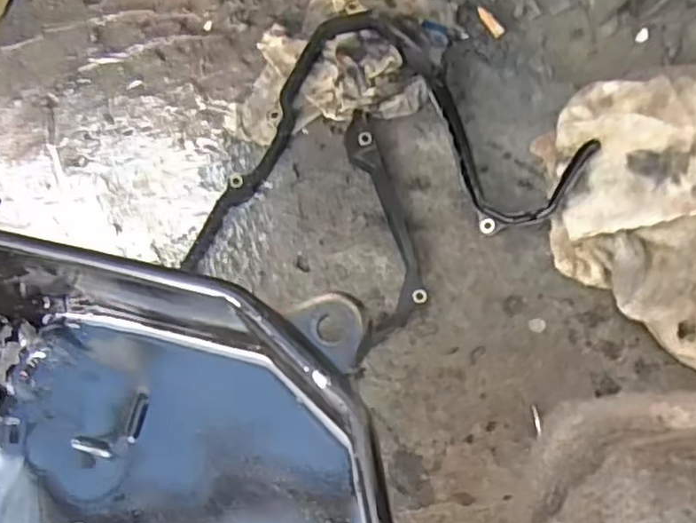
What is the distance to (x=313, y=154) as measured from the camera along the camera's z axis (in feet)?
1.924

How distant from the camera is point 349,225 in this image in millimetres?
572

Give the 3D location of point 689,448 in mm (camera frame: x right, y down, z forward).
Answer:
(69, 39, 141)

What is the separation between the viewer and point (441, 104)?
1.939ft

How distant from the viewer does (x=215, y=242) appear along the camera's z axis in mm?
565

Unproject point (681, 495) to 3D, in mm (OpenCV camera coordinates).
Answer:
(65, 46, 133)

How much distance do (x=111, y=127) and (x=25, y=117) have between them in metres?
0.079

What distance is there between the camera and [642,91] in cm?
52.2

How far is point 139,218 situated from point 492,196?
0.973 feet

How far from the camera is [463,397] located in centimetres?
55.2

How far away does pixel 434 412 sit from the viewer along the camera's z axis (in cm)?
54.7

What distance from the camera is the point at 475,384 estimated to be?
1.818ft

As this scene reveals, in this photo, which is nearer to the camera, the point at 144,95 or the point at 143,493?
the point at 143,493

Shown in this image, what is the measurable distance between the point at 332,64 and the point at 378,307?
0.706ft

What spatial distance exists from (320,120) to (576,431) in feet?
1.536

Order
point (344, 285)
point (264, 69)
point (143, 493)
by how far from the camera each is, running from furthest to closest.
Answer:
point (264, 69) > point (344, 285) > point (143, 493)

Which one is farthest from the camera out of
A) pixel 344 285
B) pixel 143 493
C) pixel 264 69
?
pixel 264 69

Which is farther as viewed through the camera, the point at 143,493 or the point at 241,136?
the point at 241,136

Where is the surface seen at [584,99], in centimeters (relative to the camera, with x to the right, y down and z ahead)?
(18.1, -12.1, 56.6)

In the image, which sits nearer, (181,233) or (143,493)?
(143,493)

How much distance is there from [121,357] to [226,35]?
48.1 centimetres

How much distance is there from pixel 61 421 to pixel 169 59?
476 millimetres

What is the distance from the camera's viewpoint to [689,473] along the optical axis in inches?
5.34
